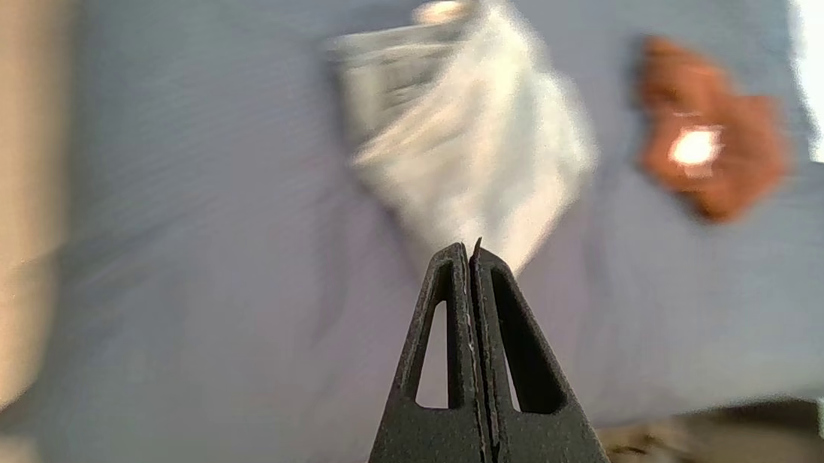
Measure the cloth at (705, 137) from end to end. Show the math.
True size ≈ 22.9 cm
Edges: (640, 97), (777, 183)
Apparent size = √((777 − 640)² + (183 − 97)²) = 162 px
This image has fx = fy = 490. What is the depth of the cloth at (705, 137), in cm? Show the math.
Depth = focal length × true size ÷ apparent size = 490 × 22.9 ÷ 162 = 69.3 cm
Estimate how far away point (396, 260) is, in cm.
44.9
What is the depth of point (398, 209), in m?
0.440
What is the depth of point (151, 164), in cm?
35.5
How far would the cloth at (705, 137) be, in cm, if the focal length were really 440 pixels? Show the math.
Depth = focal length × true size ÷ apparent size = 440 × 22.9 ÷ 162 = 62.2 cm
